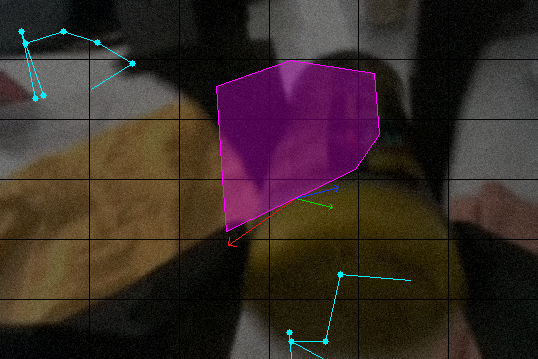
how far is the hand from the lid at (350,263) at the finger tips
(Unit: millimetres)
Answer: 26
